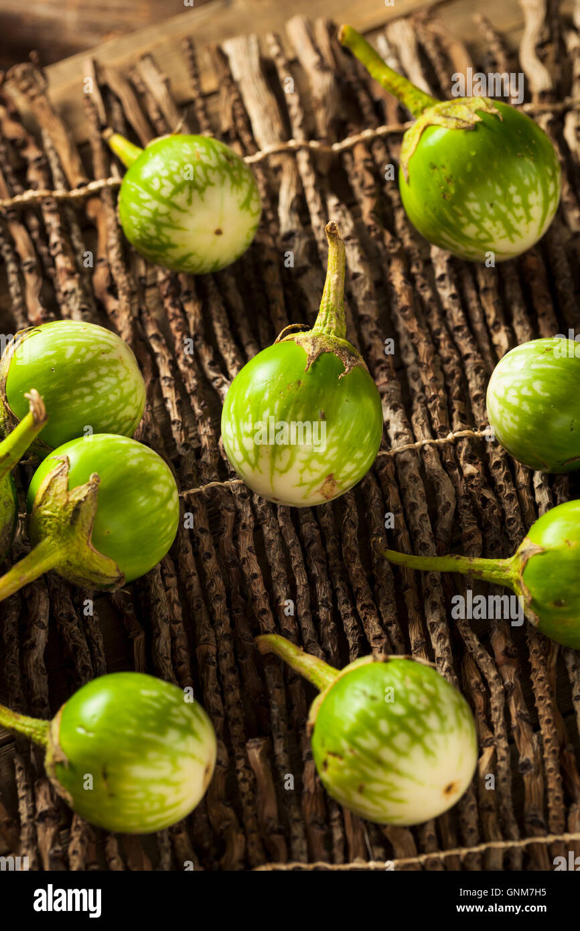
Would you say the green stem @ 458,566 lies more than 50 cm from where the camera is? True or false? False
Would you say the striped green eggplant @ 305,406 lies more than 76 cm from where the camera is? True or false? False
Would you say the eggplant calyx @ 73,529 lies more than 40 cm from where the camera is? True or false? False
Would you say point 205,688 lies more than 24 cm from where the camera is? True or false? True
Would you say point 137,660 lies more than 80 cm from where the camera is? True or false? False
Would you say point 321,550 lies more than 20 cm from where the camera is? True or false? True
